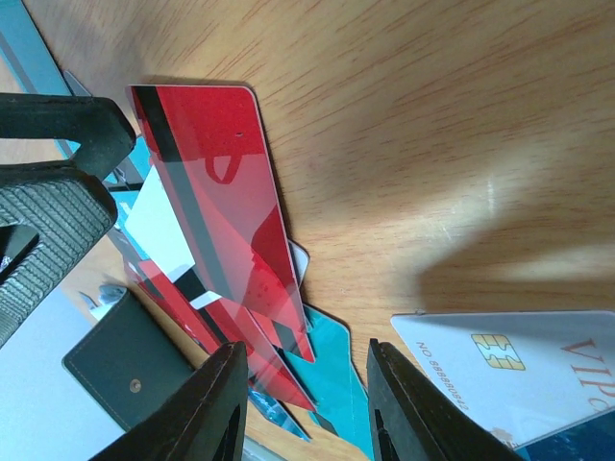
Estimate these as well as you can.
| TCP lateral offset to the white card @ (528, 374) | 5.1 centimetres right. |
